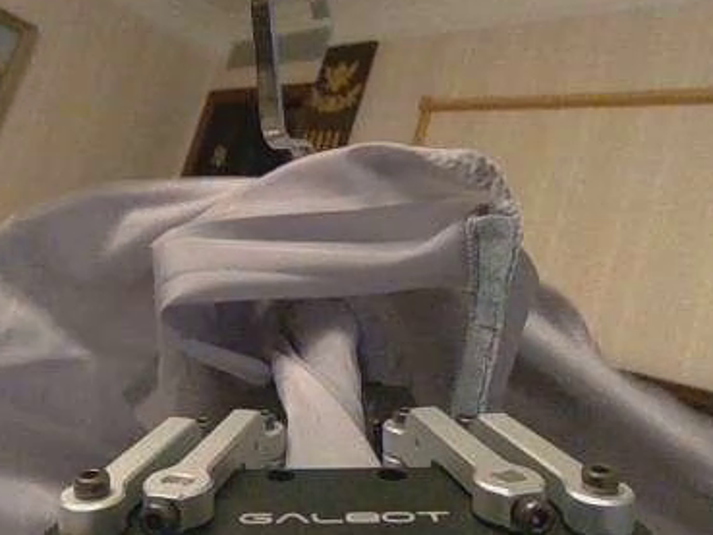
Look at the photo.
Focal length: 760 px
- closest to lens, point <53, 136> or point <555, 151>: Point <555, 151>
- point <142, 16> distance from viewpoint: 3.66m
- point <76, 140> depth from viewpoint: 3.50m
- point <389, 128> camera distance: 2.94m
- point <20, 136> vs point <592, 151> farther: Point <20, 136>
